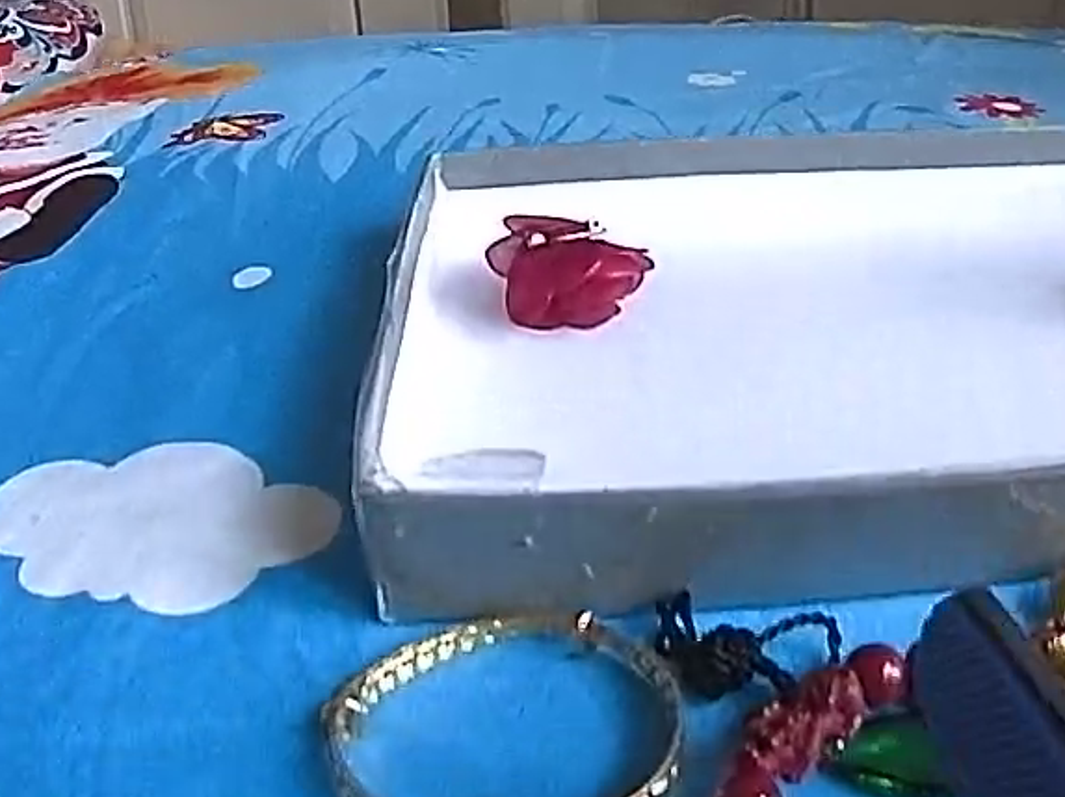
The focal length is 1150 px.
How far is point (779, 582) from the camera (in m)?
0.211
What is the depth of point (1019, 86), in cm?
47.7
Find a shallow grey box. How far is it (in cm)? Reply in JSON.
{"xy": [826, 526], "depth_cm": 20.4}
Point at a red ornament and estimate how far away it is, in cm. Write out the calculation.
Position in the image: (565, 270)
Edge pixels: (491, 274), (649, 274)
Size in pixels = 649 - 491 = 158 px
True size ≈ 4.3 cm
Distance = focal length · true size / size in pixels = 1150 · 4.3 / 158 = 31.3 cm
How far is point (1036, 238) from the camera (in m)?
0.328
